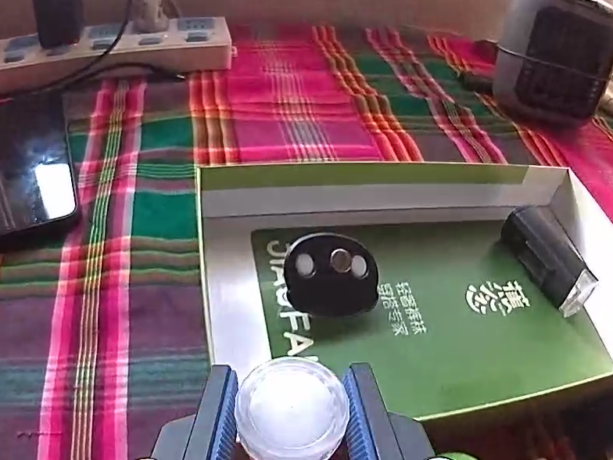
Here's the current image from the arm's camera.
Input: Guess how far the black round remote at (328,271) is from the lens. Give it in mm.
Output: Close to 219mm.
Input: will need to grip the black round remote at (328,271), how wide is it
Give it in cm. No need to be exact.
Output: About 4cm, judging by the image.
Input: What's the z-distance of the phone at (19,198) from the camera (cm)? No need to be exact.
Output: Depth: 25cm.
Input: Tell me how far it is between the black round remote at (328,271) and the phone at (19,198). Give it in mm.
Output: Around 181mm, point to point.
